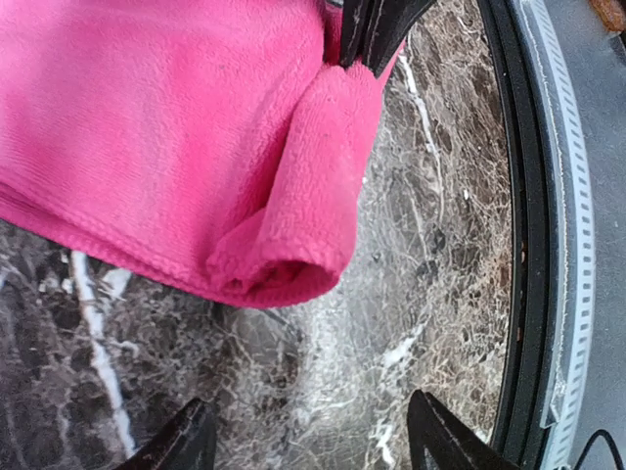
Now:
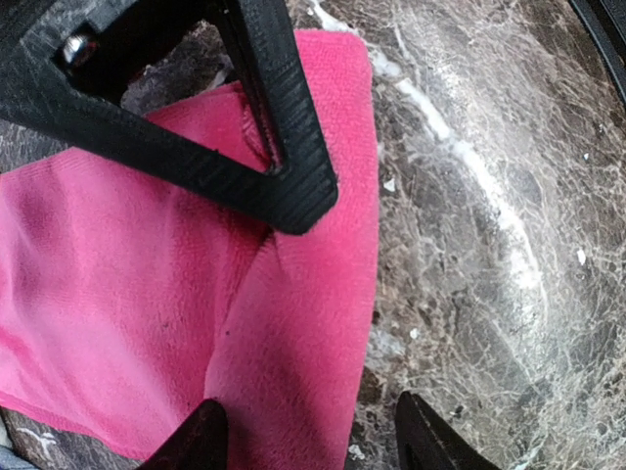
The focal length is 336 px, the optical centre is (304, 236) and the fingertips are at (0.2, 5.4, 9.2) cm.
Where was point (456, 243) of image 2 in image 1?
[402, 142]
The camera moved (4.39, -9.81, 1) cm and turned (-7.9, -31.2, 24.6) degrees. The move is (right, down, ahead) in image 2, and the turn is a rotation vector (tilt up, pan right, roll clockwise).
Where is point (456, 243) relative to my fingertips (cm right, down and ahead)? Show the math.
In image 1: (402, 142)
Lens distortion: small
Without the rotation = (402, 142) rotated by (7.9, 31.2, -24.6) degrees = (584, -54)
Parallax in y = -54 − 243 = -297 px
Pixels from centre = -54 − 236 = -290 px
Depth = (focal length × move down − pixels from centre × move ahead) ÷ parallax = (336 × (-9.81) − (-290) × 1) ÷ (-297) = (-3296.16 − (-290)) ÷ (-297) = -3006.16 ÷ (-297) = 10.1 cm
Right of the camera ≈ 4.9 cm
Down from the camera ≈ 0.2 cm
Offset = (right, down, depth) − fingertips = (4.9, 0.2, 10.1) − (0.2, 5.4, 9.2) = (4.7, -5.2, 0.9) cm
Between the fingers? no
